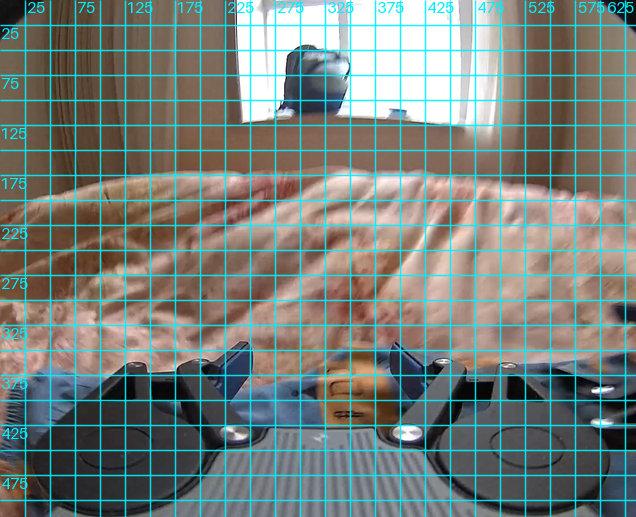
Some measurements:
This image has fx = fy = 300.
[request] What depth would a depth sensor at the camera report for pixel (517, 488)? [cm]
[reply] 3 centimeters
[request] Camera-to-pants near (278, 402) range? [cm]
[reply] 14 centimeters
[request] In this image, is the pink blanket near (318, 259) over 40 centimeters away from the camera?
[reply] no
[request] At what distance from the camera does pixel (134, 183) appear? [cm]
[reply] 36 centimeters
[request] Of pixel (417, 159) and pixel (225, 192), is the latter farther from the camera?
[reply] no
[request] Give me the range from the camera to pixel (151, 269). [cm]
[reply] 26 centimeters
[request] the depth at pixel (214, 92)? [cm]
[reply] 125 centimeters
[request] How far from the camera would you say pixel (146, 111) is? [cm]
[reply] 116 centimeters
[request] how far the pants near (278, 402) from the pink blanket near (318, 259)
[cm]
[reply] 15 centimeters
